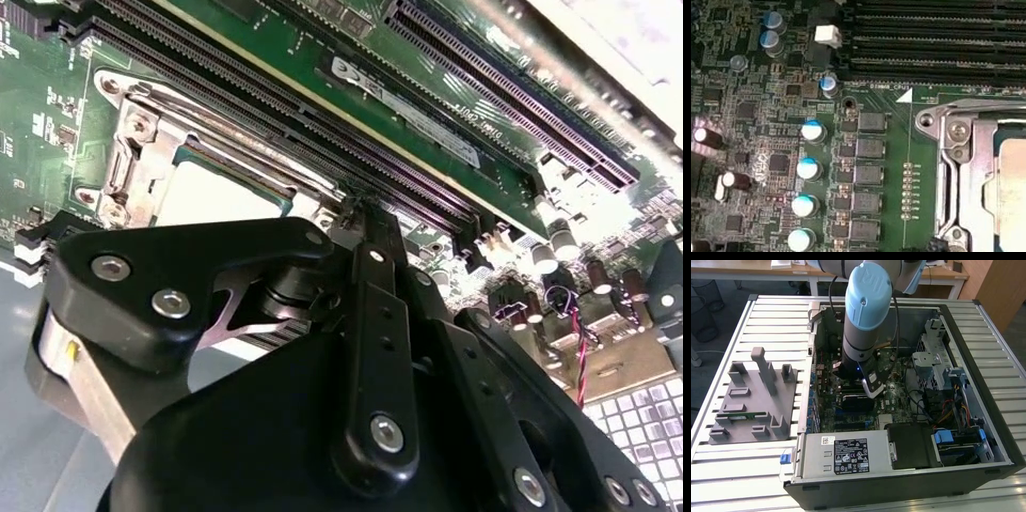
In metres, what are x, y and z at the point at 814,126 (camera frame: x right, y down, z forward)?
(-0.017, 0.000, 0.178)

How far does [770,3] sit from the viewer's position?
0.666 feet

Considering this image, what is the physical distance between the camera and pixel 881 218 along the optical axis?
0.574ft

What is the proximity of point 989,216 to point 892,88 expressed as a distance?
63 millimetres

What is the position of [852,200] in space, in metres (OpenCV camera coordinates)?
(-0.002, 0.028, 0.174)

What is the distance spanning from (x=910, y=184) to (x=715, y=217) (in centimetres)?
7.8

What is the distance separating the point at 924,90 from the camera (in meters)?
0.184

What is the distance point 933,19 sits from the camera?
18.9 centimetres

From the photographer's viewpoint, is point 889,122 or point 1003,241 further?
point 889,122

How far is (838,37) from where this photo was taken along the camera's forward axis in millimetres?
178

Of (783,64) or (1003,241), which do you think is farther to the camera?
(783,64)

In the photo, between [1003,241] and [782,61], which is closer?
[1003,241]

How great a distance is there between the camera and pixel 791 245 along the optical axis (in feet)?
0.554

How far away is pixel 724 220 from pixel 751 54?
0.230 ft

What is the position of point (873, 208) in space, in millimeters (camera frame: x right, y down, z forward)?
(6, 31, 170)

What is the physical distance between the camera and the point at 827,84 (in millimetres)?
181

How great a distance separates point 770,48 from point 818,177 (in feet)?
0.190

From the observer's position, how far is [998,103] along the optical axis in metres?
0.177

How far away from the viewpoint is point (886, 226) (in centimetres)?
17.4

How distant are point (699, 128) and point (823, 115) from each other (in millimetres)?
53
